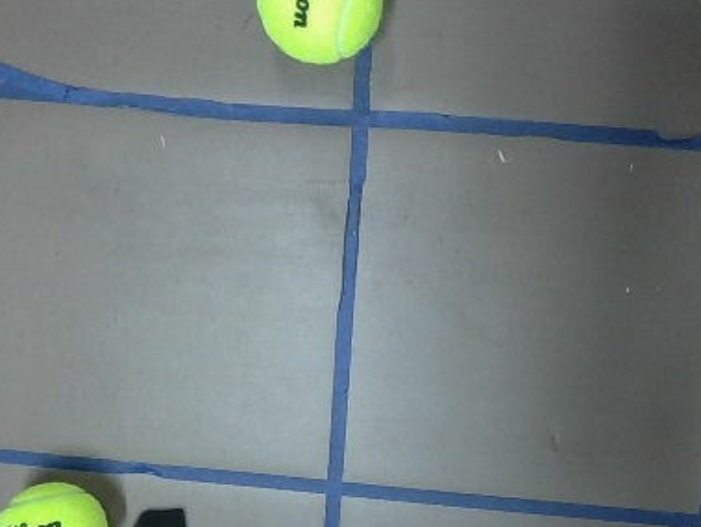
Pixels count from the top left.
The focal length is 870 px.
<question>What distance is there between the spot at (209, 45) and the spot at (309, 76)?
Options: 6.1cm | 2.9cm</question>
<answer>6.1cm</answer>
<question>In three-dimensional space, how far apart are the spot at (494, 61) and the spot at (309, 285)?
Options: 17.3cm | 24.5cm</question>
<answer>17.3cm</answer>
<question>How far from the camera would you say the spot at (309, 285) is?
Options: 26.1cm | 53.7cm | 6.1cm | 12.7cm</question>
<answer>53.7cm</answer>
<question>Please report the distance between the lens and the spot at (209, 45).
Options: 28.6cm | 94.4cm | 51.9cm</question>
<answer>51.9cm</answer>
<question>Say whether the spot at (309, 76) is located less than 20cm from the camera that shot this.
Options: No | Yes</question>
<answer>No</answer>
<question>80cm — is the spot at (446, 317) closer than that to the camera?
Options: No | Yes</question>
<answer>Yes</answer>
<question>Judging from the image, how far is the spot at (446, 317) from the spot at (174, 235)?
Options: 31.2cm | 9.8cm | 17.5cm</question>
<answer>17.5cm</answer>
